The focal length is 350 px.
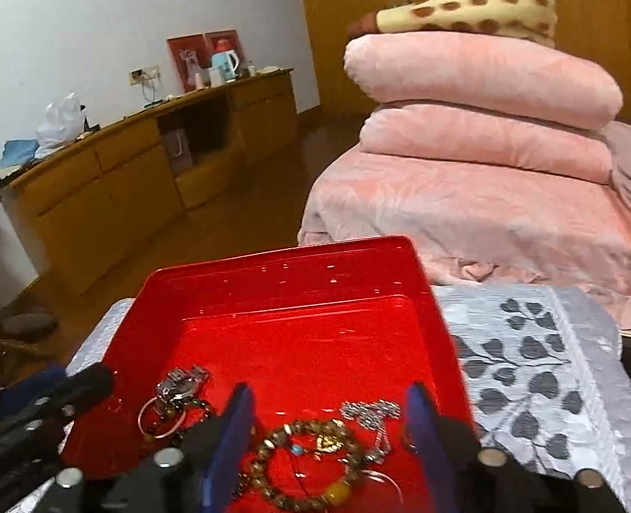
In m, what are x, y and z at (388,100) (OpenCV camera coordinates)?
(0.173, -0.387, 0.788)

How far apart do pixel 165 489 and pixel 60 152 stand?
156.4 centimetres

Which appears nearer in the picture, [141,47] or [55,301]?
[55,301]

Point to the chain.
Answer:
(370, 411)

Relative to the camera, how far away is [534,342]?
25.0 centimetres

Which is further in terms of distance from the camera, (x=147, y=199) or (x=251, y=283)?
(x=147, y=199)

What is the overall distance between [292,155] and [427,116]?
1835 mm

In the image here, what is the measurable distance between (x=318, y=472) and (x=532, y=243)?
0.549 m

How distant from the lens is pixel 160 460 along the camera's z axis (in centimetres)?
7.0

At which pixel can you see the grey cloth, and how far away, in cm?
(530, 377), 22.3 cm

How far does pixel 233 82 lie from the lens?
6.483 ft

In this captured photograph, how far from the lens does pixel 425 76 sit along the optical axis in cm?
67.2

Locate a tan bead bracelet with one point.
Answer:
(307,468)

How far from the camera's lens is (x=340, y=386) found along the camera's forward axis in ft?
0.840

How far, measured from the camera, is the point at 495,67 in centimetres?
59.0

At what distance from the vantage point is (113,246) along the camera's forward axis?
1.448 m

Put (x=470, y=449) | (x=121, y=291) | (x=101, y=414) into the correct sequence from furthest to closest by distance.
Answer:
(x=121, y=291)
(x=101, y=414)
(x=470, y=449)

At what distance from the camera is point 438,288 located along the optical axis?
0.329m

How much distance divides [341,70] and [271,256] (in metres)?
3.745

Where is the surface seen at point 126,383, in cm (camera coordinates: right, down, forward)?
(-15.5, 9.7, 24.2)
